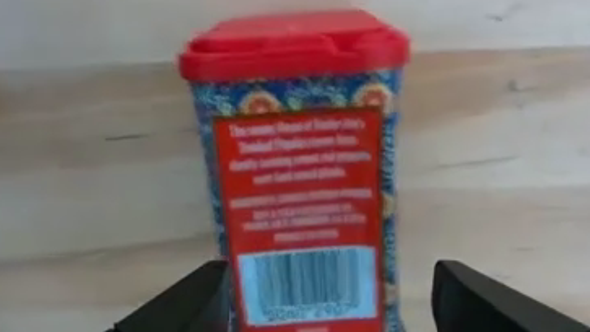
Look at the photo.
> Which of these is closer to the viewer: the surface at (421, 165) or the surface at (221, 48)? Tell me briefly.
It looks like the surface at (221, 48) is nearer.
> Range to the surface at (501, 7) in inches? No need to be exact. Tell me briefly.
It's roughly 6 in from the lens.
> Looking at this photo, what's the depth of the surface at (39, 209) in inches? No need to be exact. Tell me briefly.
7 in or so.
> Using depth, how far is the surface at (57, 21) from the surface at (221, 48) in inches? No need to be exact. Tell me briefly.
Straight line: 3 in.
